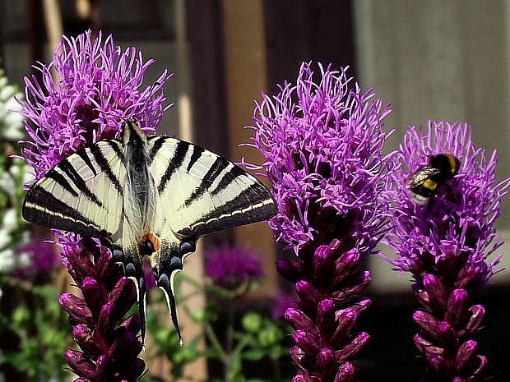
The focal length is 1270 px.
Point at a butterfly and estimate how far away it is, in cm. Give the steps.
Position in the image: (148, 202)
Endpoints: (25, 197), (276, 209)
Apparent span = sqrt((276 - 25)^2 + (209 - 197)^2) = 251 px
True span ≈ 7.0 cm
Depth = focal length * true span / apparent span = 1270 * 7.0 / 251 = 35.4 cm
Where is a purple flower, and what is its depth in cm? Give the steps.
Position in the image: (87, 99)
Endpoints: (21, 150), (153, 60)
Apparent span = sqrt((153 - 21)^2 + (150 - 60)^2) = 160 px
True span ≈ 4.5 cm
Depth = focal length * true span / apparent span = 1270 * 4.5 / 160 = 35.7 cm
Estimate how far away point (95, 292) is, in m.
0.350
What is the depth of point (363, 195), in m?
0.341
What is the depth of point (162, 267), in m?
0.357
